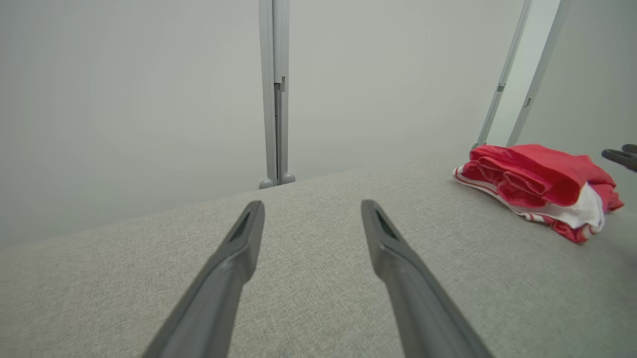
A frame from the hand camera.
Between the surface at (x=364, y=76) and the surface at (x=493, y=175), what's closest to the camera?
the surface at (x=493, y=175)
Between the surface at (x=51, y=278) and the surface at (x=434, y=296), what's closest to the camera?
the surface at (x=434, y=296)
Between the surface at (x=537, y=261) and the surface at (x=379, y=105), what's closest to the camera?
the surface at (x=537, y=261)
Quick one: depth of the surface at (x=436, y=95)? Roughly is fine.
91 centimeters
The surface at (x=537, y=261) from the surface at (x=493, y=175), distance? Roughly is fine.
14 centimeters
